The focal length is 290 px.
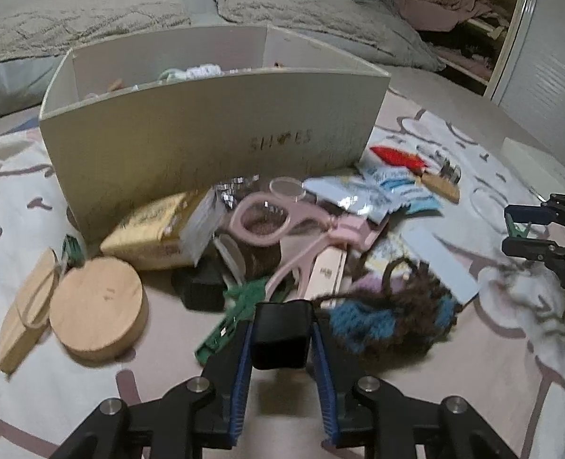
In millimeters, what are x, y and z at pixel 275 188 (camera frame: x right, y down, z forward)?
(-5, -32, 222)

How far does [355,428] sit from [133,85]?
450mm

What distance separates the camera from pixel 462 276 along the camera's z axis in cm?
21.0

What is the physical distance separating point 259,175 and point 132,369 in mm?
186

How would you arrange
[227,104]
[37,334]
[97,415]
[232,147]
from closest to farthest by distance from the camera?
[97,415], [37,334], [227,104], [232,147]

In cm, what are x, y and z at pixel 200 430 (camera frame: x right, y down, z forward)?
(-2.1, 5.1, 5.9)

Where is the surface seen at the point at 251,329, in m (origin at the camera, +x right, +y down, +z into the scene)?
(-0.012, 0.039, 0.110)

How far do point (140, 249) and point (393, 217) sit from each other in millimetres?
214

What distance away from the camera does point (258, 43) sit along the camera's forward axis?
39.9 cm

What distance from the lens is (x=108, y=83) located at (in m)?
0.317

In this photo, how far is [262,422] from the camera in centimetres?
12.2

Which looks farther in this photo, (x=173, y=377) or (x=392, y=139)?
(x=392, y=139)

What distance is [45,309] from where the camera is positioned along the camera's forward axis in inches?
5.23

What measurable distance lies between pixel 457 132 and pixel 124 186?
22.74 inches

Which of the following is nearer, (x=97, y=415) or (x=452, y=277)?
(x=97, y=415)

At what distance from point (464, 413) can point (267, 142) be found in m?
0.225

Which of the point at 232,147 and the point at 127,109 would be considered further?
the point at 232,147

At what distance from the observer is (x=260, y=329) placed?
0.355 feet

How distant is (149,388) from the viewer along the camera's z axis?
0.126 metres

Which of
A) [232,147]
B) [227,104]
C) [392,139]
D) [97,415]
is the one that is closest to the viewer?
[97,415]

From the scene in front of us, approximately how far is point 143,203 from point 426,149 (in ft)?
1.295

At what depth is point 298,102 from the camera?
0.718ft

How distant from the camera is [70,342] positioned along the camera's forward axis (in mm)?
121
